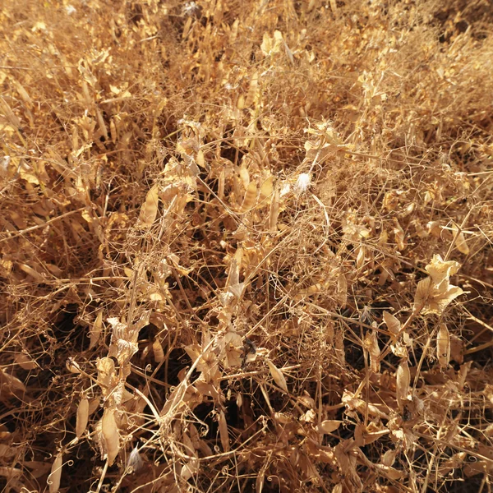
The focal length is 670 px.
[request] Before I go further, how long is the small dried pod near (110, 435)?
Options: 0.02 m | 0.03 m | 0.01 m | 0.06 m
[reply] 0.06 m
